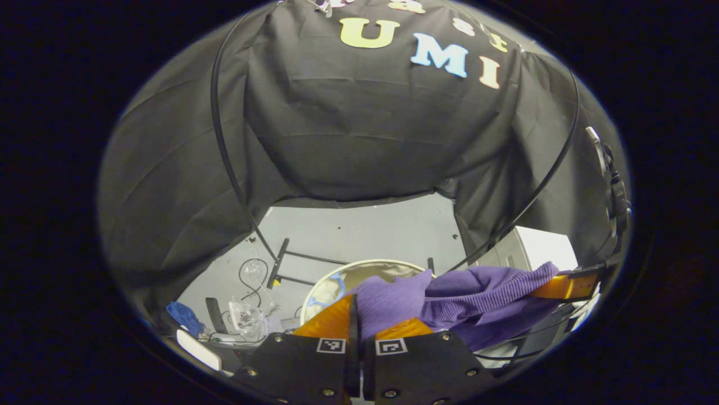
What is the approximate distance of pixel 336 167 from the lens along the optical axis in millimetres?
1077

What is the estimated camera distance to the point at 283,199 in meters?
1.272

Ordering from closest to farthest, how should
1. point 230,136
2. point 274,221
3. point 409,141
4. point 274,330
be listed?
point 274,330, point 230,136, point 409,141, point 274,221

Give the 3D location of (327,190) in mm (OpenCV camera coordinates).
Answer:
(-221, -111, 1213)

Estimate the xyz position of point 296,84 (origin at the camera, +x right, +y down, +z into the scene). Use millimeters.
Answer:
(-321, -694, 677)

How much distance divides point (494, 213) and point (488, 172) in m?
0.355

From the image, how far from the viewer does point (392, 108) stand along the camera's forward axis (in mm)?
808

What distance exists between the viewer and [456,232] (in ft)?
3.590

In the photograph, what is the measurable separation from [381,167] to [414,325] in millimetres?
1072

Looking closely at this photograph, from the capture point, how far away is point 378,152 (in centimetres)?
100.9

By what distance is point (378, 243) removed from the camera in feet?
3.323

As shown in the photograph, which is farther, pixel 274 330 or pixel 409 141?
pixel 409 141

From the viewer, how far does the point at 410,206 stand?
1263 millimetres

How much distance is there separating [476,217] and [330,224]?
42.49 inches

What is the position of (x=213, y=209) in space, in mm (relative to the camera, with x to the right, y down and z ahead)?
(-853, 32, 785)

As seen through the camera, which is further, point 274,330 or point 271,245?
point 271,245

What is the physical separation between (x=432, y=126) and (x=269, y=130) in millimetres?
935

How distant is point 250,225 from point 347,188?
762 millimetres

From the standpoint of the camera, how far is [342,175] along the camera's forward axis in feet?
3.681

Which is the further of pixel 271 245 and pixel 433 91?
pixel 271 245

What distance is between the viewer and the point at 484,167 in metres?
1.025

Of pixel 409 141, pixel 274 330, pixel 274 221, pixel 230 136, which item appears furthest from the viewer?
pixel 274 221

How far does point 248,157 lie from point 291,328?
1089 millimetres
